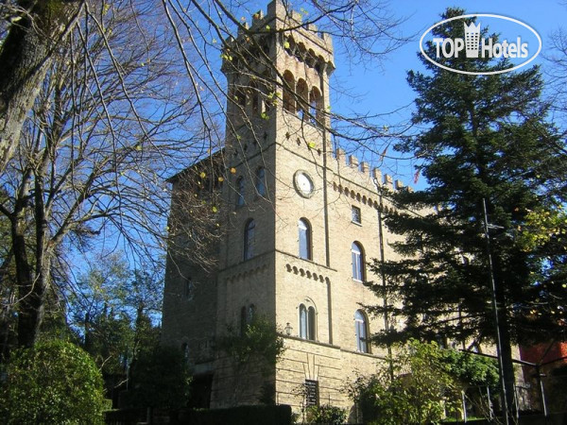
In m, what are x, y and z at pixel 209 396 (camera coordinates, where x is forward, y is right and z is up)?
(23.66, -3.28, -8.12)

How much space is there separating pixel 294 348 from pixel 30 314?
12663 millimetres

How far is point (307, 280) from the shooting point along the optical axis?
2423cm

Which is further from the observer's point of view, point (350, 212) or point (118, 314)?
point (118, 314)

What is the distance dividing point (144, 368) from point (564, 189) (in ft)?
54.4

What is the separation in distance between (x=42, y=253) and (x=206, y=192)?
3.84 m

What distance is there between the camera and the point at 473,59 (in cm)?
2008

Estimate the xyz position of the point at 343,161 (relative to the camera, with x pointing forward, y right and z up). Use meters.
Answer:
(30.38, 3.41, 2.87)

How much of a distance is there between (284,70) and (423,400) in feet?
60.3

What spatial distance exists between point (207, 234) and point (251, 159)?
49.8ft

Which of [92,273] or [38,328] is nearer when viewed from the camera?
[38,328]

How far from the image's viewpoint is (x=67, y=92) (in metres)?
10.5

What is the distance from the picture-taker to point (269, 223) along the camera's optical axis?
23938mm

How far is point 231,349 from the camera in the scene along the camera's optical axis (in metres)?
20.7

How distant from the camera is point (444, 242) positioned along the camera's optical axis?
18391 millimetres

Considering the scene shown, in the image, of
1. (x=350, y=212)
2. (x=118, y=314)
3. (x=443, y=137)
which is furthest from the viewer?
(x=118, y=314)

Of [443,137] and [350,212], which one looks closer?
[443,137]

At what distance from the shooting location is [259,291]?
916 inches

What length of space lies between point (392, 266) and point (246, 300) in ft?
24.8

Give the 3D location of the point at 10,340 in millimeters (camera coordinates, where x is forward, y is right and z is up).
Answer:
(19328, -9845, -4624)

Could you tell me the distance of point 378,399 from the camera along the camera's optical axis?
45.6 ft

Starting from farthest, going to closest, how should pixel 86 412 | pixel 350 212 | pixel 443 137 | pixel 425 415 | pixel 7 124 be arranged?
pixel 350 212, pixel 443 137, pixel 425 415, pixel 86 412, pixel 7 124

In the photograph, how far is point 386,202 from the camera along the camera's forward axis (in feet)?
105
